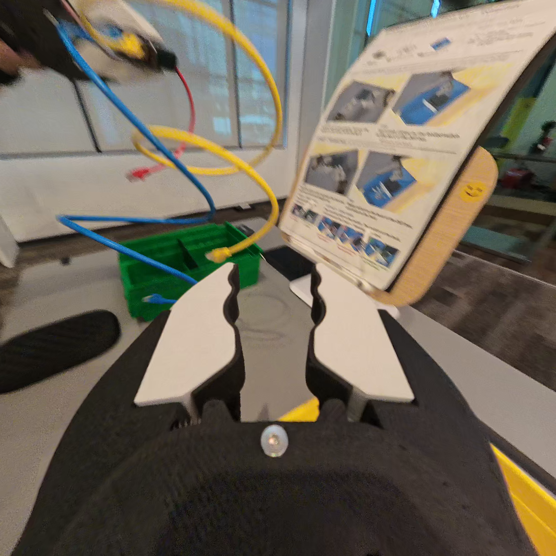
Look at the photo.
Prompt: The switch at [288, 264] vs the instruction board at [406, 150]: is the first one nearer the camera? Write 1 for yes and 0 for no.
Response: 0

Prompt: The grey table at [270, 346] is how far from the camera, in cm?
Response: 44.7 cm

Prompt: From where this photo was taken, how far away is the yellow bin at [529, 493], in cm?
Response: 20.7 cm

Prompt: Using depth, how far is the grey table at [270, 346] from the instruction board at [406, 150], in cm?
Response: 39.1 cm

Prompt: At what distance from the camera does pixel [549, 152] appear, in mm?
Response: 2245 mm

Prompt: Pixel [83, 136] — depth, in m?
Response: 2.159 m

